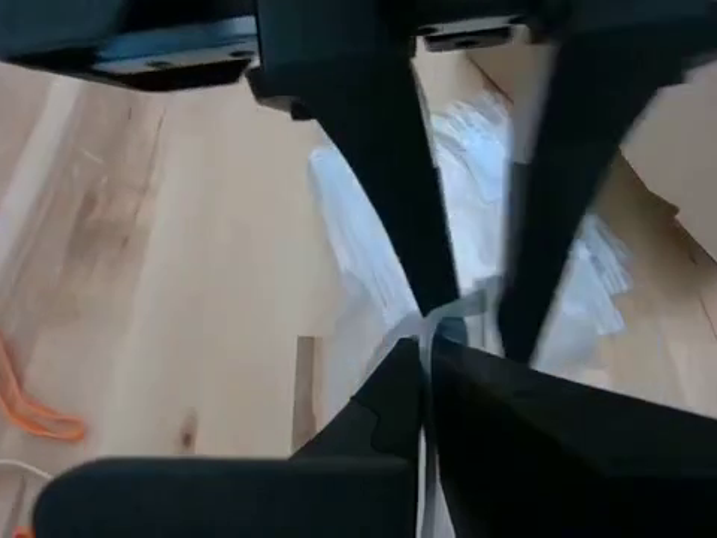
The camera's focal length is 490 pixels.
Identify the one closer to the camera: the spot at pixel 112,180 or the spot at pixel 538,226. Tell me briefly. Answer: Closer: the spot at pixel 538,226
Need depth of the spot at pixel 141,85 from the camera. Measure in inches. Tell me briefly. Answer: 5.1 inches or so.
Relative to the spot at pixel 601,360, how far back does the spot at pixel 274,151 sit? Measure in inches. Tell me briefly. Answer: Around 2.1 inches deeper.
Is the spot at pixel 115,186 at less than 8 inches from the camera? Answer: No.
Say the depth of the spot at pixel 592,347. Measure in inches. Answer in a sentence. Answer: I'd estimate 10.9 inches.
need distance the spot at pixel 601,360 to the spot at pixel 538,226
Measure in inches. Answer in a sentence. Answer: I'd say 8.5 inches.
